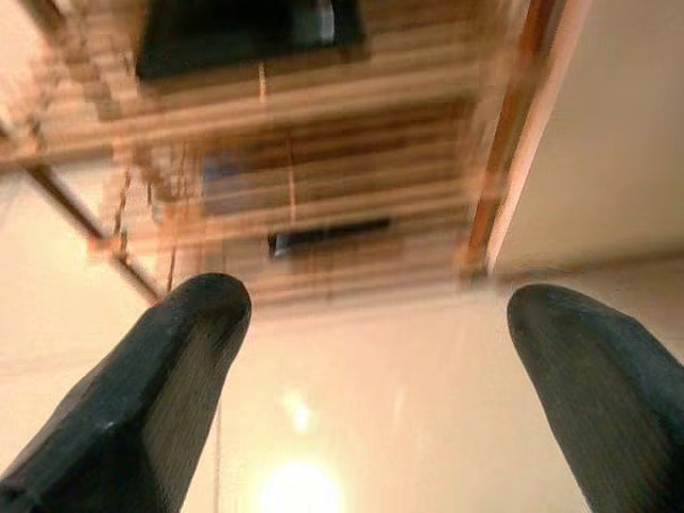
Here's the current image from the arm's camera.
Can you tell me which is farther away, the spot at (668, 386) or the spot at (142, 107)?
The spot at (142, 107)
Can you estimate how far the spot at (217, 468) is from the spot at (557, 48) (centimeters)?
77.1 cm
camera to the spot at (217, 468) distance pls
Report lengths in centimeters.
72.9 cm
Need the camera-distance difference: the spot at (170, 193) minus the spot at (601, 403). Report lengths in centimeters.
74.4 cm
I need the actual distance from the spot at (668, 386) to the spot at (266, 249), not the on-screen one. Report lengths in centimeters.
88.4 cm
